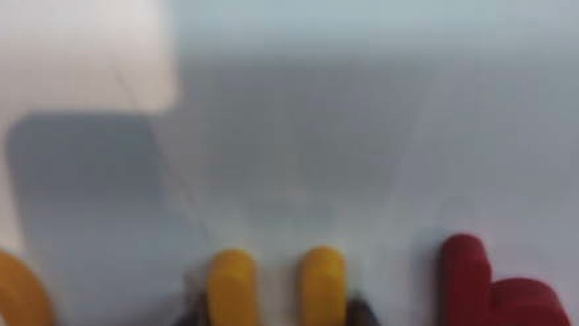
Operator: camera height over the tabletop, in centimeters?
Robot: 8.2
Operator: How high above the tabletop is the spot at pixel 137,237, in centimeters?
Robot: 0.0
